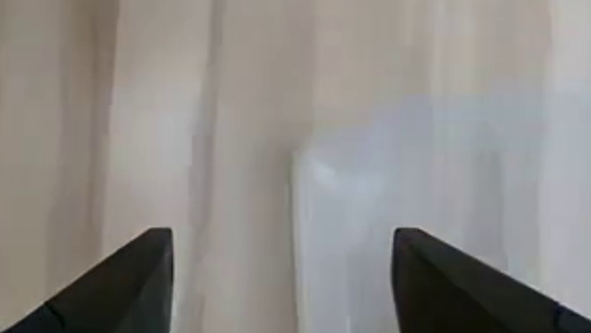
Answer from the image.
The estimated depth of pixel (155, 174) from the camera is 10 inches.
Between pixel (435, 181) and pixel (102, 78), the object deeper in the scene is pixel (435, 181).
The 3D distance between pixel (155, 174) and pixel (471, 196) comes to 7 inches.
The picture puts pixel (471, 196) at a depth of 13 inches.
